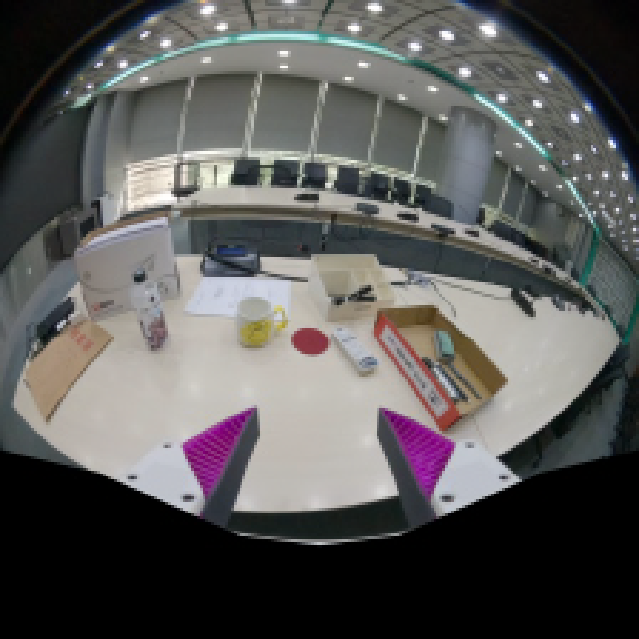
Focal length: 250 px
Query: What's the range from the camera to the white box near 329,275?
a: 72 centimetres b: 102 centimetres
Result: a: 72 centimetres
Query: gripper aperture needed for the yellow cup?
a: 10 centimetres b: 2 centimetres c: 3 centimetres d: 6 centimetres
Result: a: 10 centimetres
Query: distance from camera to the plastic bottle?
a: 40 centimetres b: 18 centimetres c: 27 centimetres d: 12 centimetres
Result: a: 40 centimetres
